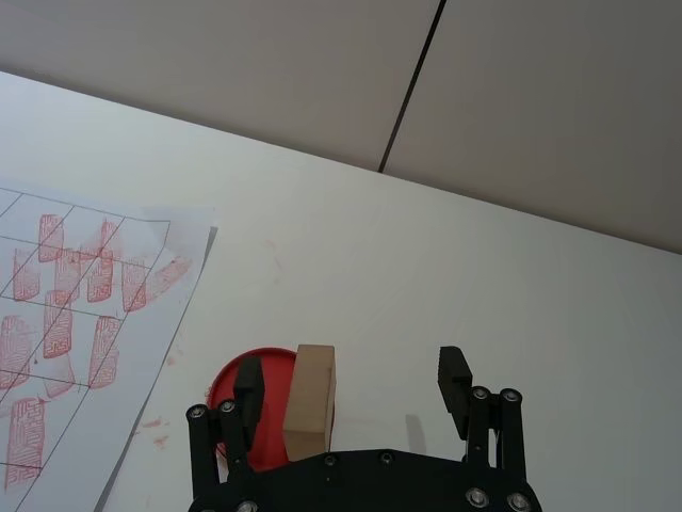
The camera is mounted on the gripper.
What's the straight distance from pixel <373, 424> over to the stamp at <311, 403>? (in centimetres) I'd say 7.6 cm.
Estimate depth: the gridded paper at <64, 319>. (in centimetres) Roughly 23.0 cm from the viewpoint.
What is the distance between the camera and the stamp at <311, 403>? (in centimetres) Somewhere near 17.8 cm.
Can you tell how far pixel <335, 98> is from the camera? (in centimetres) About 34.2 cm.
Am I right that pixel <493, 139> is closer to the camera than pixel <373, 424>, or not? no
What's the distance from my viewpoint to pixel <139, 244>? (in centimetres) Close to 26.6 cm.
